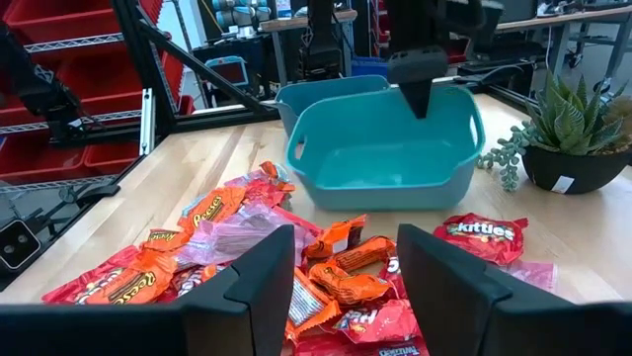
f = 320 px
1. how much further forward from fingertips to the candy at <490, 237>
[1] 14.9 cm
[2] 8.6 cm
1
2. how far till the fingertips are even with the small green potted plant
[1] 21.0 cm
[2] 96.3 cm
[3] 45.0 cm
1
3. if the hand moves 7 cm straight ahead, does it still fall short of the orange wrapper at <358, 288>
[1] Yes
[2] No
1
